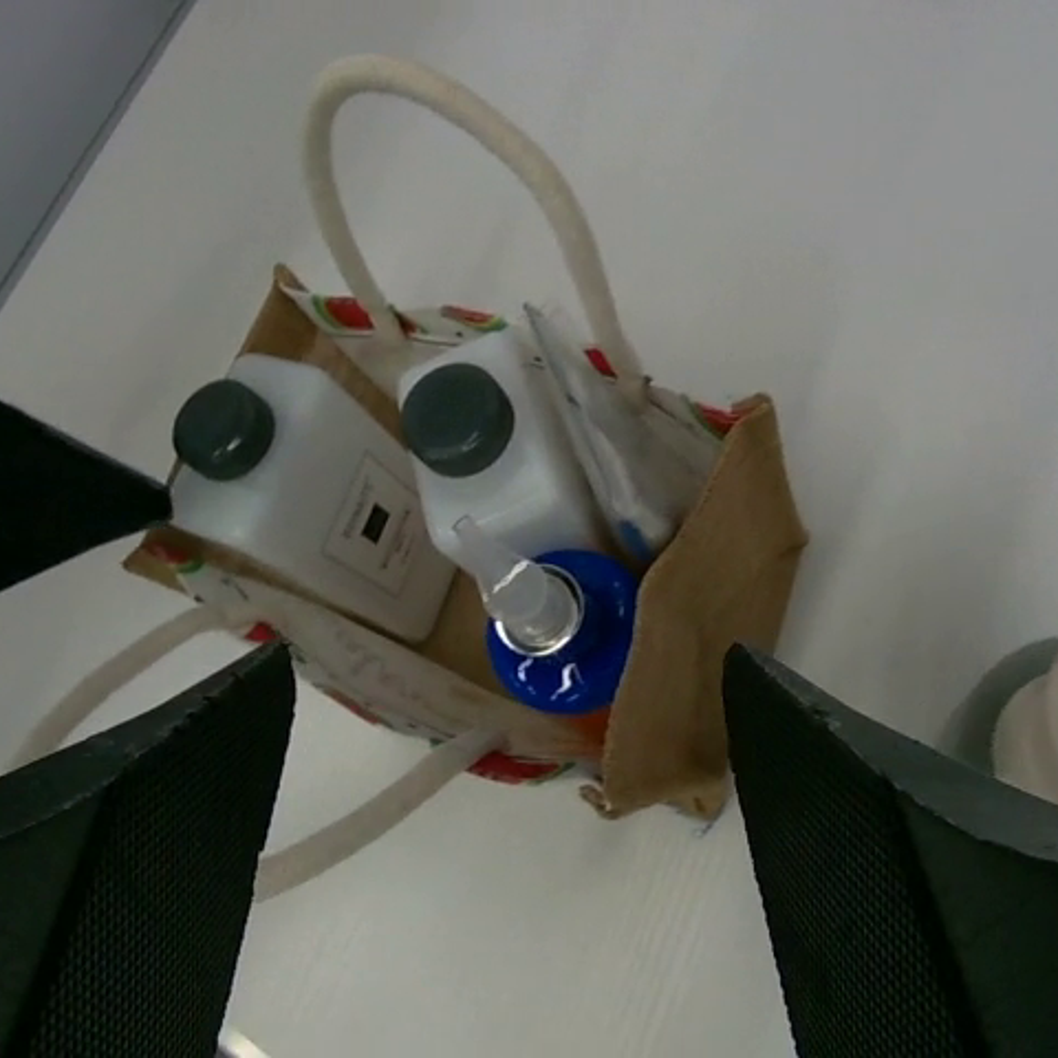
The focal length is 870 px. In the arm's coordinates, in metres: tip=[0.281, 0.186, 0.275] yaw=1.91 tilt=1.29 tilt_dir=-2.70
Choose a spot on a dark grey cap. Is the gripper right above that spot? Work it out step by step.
Dark grey cap: pixel (455, 413)
Spot straight below the gripper: (661, 772)
Offset right in the picture ≈ -0.047 m
Offset up in the picture ≈ 0.104 m
Picture right, in the arm's axes = (cos(yaw), sin(yaw)) = (cos(1.91), sin(1.91)) = (-0.333, 0.943)
Picture up, in the arm's axes = (-sin(yaw), cos(yaw)) = (-0.943, -0.333)
Move = offset right · picture right + offset up · picture up = -0.047 · (-0.333, 0.943) + 0.104 · (-0.943, -0.333) = (-0.082, -0.079) m
Goal = tip + move = (0.281, 0.186) + (-0.082, -0.079) = (0.199, 0.107) m
Distance to move = √((-0.082)² + (-0.079)²) = 0.114 m
Lined up (within 0.02 m)? 0.114 ≥ 0.02, so no
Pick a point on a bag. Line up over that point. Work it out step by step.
Bag: pixel (715, 594)
Spot straight below the gripper: (661, 772)
Offset right in the picture ≈ 0.021 m
Offset up in the picture ≈ 0.063 m
Picture right, in the arm's axes = (cos(yaw), sin(yaw)) = (cos(1.91), sin(1.91)) = (-0.333, 0.943)
Picture up, in the arm's axes = (-sin(yaw), cos(yaw)) = (-0.943, -0.333)
Move = offset right · picture right + offset up · picture up = 0.021 · (-0.333, 0.943) + 0.063 · (-0.943, -0.333) = (-0.066, -0.001) m
Goal = tip + move = (0.281, 0.186) + (-0.066, -0.001) = (0.215, 0.185) m
Distance to move = √((-0.066)² + (-0.001)²) = 0.066 m
Lined up already (within 0.02 m)? 0.066 ≥ 0.02, so no
